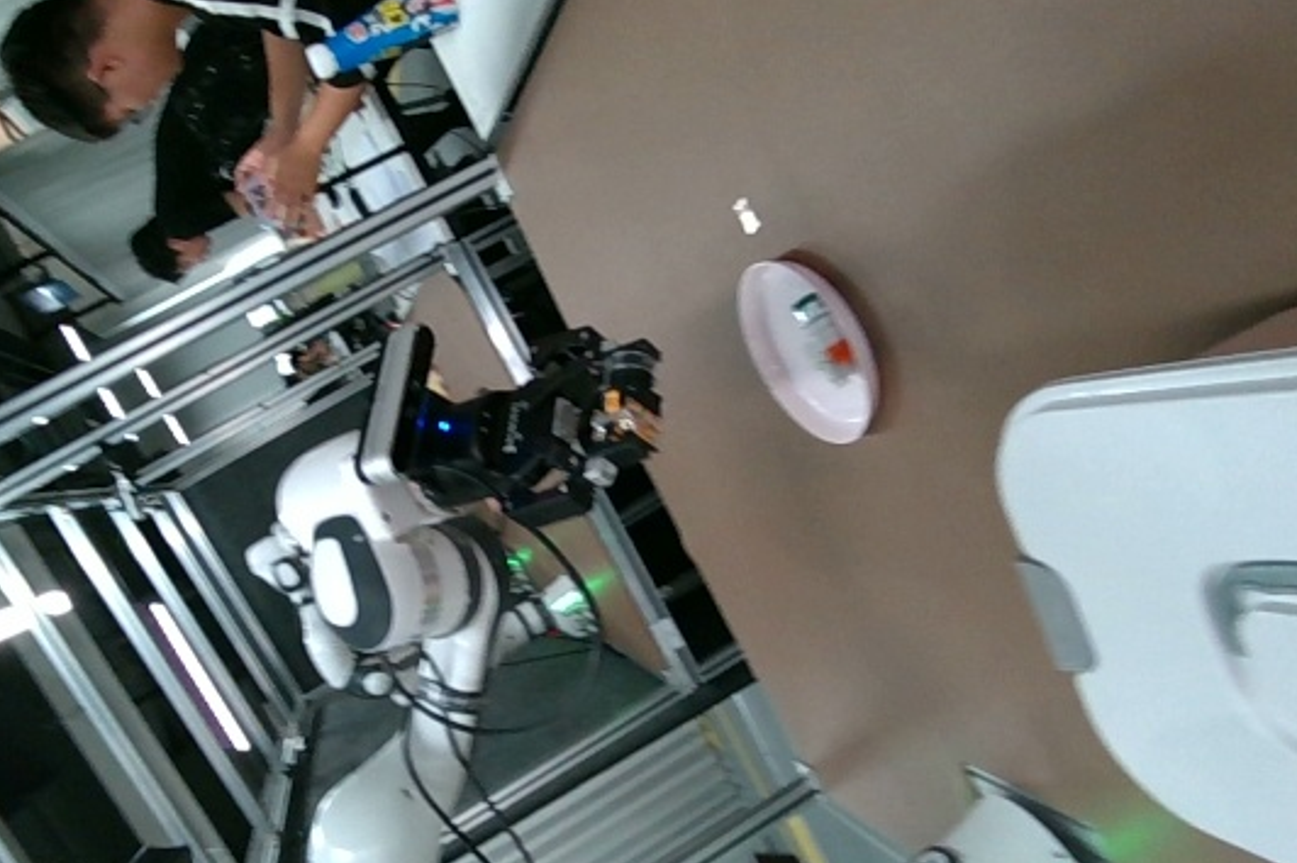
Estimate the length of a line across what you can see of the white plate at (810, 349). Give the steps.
Physical span ≈ 17.6 cm
Edges: (766, 261), (855, 440)
Span in pixels = √((855 − 766)² + (440 − 261)²) = 200 px
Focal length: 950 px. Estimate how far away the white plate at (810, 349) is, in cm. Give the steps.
Depth = focal length × physical span / span in pixels = 950 × 17.6 / 200 = 83.6 cm
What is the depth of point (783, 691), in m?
1.50
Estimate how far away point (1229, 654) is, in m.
0.38
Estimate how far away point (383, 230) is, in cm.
145.8
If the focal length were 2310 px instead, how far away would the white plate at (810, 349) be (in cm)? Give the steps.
Depth = focal length × physical span / span in pixels = 2310 × 17.6 / 200 = 203.3 cm
